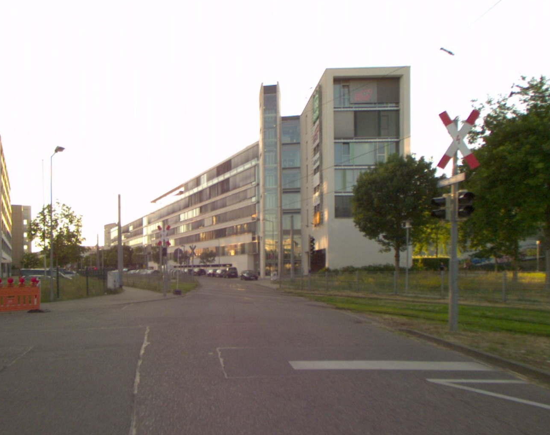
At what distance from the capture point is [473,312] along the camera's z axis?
46.4 ft

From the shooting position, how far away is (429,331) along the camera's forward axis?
33.0ft

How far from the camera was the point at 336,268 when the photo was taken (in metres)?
46.8

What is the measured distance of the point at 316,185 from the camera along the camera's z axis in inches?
2021

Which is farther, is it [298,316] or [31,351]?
[298,316]

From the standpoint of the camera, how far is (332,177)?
48045 millimetres

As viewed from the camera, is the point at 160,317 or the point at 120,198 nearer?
the point at 160,317

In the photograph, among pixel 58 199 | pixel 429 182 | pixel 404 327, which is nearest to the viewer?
pixel 404 327

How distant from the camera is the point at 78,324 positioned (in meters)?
10.9

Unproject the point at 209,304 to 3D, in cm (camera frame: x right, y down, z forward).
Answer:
(-313, 404, 1746)

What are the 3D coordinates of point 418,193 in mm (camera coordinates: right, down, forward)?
(10706, -1621, 33496)

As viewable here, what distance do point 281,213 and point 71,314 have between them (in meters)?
47.4

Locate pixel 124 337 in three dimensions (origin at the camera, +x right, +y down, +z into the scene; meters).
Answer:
(-3.72, 2.91, 8.79)

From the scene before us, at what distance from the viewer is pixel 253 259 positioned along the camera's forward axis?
74.0 metres

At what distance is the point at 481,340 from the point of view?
8895 millimetres

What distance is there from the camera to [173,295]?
23025 mm

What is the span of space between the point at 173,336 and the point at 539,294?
20126 mm

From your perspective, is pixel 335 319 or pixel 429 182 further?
pixel 429 182

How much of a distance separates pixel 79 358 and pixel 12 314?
31.0 ft

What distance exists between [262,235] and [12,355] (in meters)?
52.6

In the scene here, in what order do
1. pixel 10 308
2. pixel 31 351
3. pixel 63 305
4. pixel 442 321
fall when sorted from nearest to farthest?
1. pixel 31 351
2. pixel 442 321
3. pixel 10 308
4. pixel 63 305

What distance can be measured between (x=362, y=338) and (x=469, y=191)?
1762 centimetres

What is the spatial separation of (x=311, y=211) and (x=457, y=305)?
1528 inches
